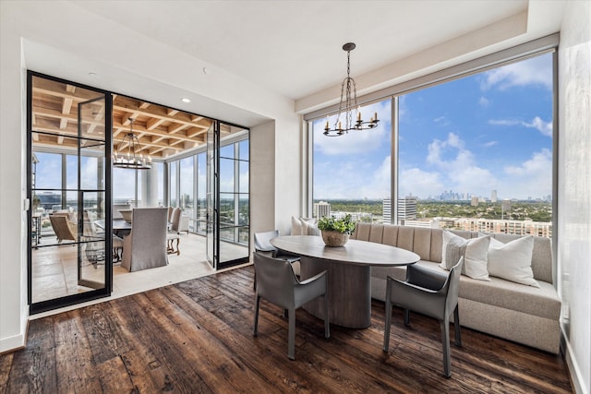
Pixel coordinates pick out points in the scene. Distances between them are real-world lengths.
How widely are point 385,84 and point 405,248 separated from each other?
232 centimetres

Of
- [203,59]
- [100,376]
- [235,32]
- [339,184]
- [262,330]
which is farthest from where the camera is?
[339,184]

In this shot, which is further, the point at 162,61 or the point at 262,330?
the point at 162,61

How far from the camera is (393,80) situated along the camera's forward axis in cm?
344

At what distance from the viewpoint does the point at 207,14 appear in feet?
8.13

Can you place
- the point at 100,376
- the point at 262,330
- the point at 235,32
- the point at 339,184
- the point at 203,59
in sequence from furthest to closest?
1. the point at 339,184
2. the point at 203,59
3. the point at 235,32
4. the point at 262,330
5. the point at 100,376

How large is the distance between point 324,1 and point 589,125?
2.21 metres

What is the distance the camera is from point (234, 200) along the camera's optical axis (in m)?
4.63

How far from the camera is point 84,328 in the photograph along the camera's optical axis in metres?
2.34

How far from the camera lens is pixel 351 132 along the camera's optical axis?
4.14 metres

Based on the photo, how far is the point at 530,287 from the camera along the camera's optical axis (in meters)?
2.17

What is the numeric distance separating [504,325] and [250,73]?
4.15 metres

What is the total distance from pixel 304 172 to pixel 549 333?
377 cm

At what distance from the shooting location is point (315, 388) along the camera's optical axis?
1625 millimetres

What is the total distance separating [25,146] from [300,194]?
3.70m

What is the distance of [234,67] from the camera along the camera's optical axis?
3.51m

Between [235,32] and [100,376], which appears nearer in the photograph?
[100,376]

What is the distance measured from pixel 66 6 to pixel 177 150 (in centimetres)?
606

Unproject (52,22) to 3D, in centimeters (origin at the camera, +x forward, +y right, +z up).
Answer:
(223, -219, 157)

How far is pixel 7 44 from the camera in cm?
201

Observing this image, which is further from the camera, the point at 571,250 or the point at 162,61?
the point at 162,61

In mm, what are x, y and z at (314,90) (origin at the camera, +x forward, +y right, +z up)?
(4297, 328, 1842)

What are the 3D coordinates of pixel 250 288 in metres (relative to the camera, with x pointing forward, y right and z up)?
(3.39, -0.61, -1.25)
